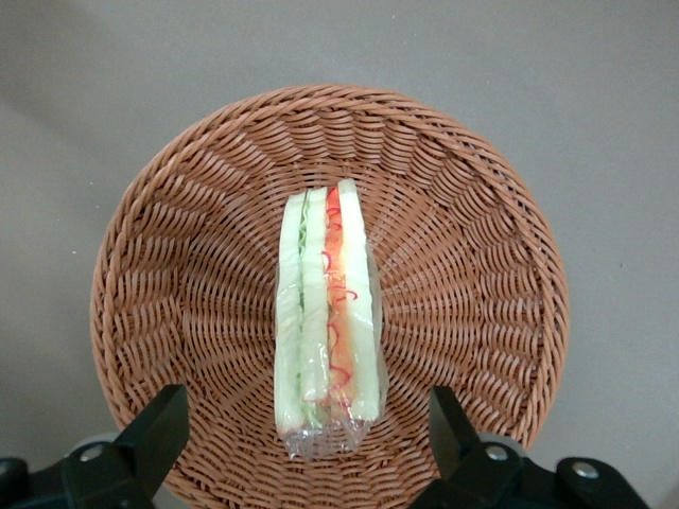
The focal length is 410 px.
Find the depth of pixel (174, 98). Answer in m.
approximately 0.291 metres
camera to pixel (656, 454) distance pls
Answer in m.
approximately 0.316 metres
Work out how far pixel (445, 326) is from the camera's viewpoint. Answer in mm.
approximately 292 millimetres
